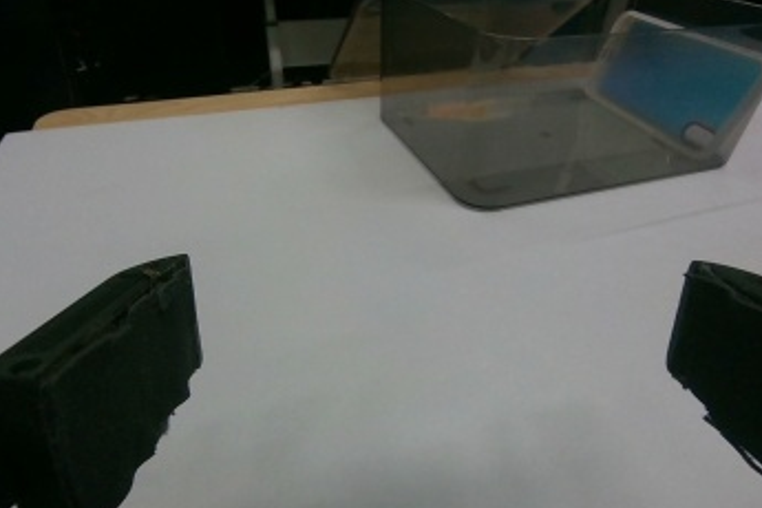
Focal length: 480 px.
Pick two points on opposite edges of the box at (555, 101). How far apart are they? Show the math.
Physical size ~ 25.7 cm
Edge pixels: (381, 101), (758, 101)
Size in the image = 758 - 381 = 377 px
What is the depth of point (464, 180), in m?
0.281
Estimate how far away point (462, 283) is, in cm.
23.7
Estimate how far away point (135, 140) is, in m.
0.348
